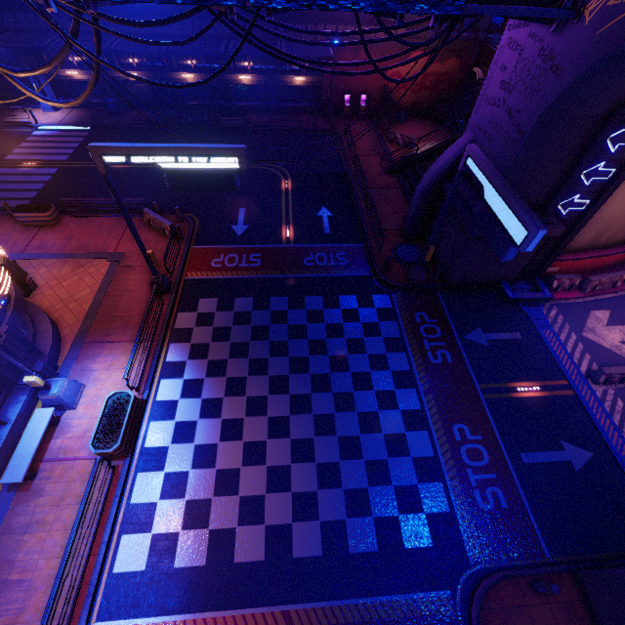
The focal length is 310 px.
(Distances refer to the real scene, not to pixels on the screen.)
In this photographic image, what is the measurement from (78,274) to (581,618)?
80.0ft

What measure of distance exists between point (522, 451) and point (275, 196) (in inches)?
796

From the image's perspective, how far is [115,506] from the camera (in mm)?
10406

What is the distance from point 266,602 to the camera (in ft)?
30.4

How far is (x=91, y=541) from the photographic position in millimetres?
9742

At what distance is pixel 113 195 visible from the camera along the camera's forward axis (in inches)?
476

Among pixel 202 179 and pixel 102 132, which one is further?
pixel 102 132

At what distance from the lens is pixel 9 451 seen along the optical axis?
438 inches

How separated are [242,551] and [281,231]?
1620 cm

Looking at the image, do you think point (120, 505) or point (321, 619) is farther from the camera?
point (120, 505)

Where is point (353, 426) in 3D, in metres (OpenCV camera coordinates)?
(1.63, 4.57, 12.55)

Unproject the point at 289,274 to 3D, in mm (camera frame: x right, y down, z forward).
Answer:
(-1294, -2121, 17625)

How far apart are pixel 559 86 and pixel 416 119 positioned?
2433 centimetres

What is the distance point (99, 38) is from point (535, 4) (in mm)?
13979

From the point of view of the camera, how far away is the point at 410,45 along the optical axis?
10.0 meters

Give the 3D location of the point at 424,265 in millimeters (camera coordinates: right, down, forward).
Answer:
(5982, -2534, 16719)

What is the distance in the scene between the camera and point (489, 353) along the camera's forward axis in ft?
49.0

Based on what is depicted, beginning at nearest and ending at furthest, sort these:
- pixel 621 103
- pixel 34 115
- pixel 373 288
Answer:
pixel 621 103, pixel 373 288, pixel 34 115

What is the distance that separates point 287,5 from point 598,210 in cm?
1531

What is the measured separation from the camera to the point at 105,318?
15047 millimetres

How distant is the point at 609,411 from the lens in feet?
43.9

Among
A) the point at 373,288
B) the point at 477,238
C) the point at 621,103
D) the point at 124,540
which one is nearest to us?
the point at 124,540

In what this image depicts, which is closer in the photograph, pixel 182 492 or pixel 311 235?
pixel 182 492
